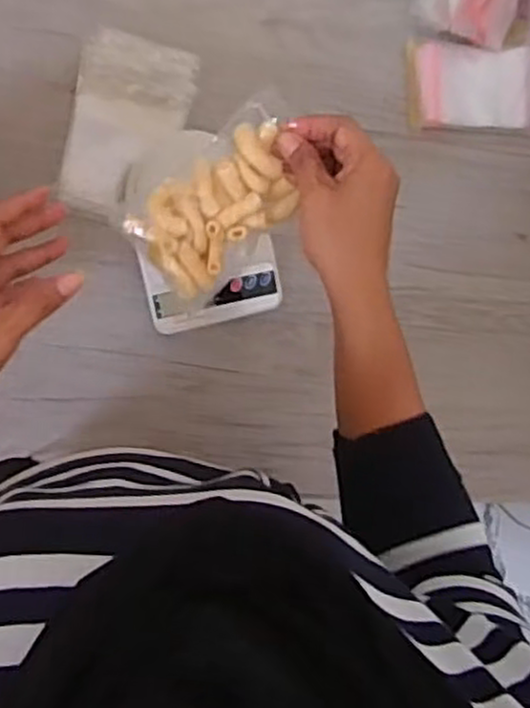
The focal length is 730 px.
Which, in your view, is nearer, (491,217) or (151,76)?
(151,76)

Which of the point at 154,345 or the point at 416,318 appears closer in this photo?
the point at 154,345

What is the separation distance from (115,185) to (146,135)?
58 mm

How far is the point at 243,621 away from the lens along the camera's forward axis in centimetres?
27.6

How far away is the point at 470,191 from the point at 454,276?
89 mm

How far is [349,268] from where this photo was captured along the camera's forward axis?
0.48 metres

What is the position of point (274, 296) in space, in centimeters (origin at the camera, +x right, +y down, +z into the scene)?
(0.9, -5.7, 73.4)

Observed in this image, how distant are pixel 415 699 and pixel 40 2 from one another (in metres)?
0.70

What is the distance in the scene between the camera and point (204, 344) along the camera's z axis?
0.72 meters

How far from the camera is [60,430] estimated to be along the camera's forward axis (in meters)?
0.70

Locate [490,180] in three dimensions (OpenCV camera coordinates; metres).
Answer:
(0.233, -0.180, 0.785)

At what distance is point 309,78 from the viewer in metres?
0.77

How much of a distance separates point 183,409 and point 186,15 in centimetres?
40.1

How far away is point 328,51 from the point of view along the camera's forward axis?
0.77 meters

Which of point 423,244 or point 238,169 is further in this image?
point 423,244

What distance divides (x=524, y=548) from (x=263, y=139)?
83.6cm

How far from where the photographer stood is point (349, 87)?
0.78 meters

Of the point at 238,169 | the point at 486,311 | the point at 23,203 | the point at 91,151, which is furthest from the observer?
the point at 486,311

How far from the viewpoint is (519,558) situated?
1125 mm

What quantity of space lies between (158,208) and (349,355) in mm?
168

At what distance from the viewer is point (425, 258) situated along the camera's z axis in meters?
0.78

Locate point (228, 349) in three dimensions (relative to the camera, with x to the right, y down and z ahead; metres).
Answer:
(-0.037, -0.005, 0.733)

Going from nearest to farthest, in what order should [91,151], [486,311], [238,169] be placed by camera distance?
[238,169] < [91,151] < [486,311]
